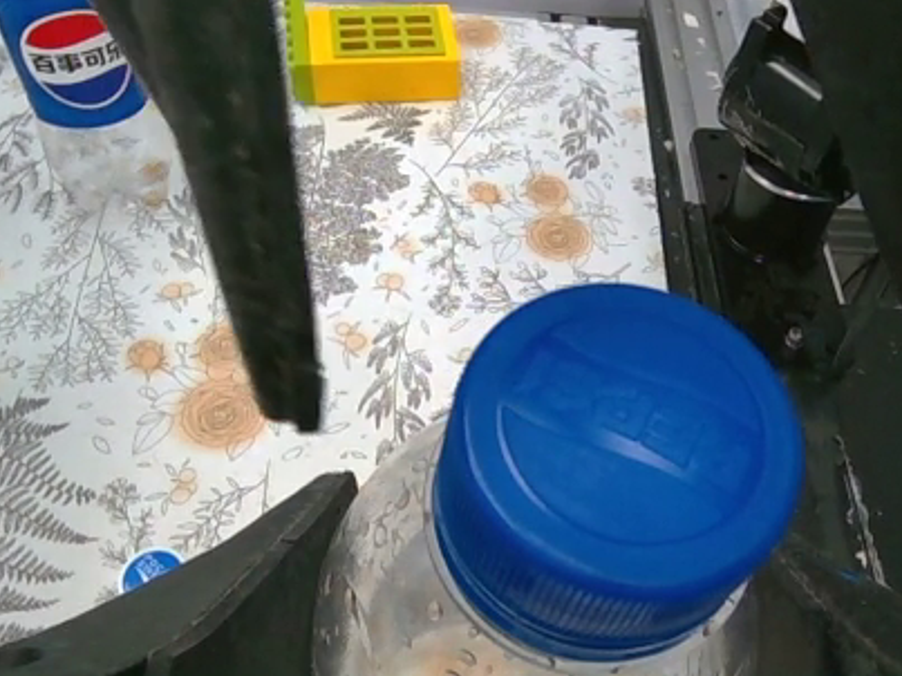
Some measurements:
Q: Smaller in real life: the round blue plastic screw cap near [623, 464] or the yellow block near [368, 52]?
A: the round blue plastic screw cap
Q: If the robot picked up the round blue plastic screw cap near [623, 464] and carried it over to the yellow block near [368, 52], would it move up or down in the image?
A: up
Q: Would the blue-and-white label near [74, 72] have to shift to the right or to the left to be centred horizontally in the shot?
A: right
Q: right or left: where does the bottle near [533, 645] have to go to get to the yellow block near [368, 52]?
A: left
